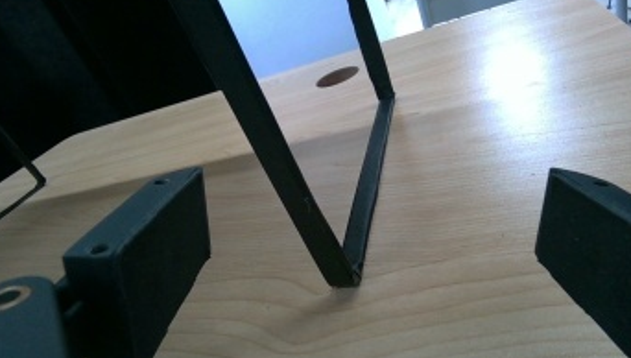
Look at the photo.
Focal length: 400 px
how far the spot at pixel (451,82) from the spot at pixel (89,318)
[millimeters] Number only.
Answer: 301
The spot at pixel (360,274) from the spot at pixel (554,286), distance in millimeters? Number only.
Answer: 78
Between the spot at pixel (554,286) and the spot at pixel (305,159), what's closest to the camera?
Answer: spot at pixel (554,286)
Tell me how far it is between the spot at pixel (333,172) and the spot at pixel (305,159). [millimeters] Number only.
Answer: 38
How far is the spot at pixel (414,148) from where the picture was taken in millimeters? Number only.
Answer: 253
